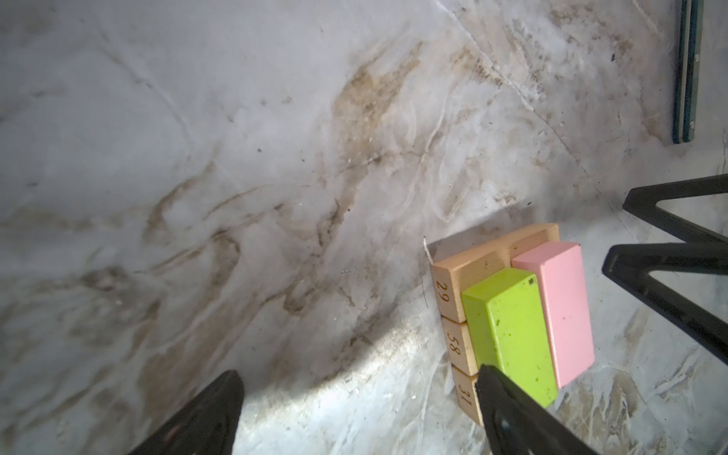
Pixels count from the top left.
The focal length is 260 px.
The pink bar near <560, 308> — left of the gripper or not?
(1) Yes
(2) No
2
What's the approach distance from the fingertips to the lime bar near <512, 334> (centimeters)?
1.8 cm
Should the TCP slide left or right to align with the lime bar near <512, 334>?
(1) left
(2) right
2
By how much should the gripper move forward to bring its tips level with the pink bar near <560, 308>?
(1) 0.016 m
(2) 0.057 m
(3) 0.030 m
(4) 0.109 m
3
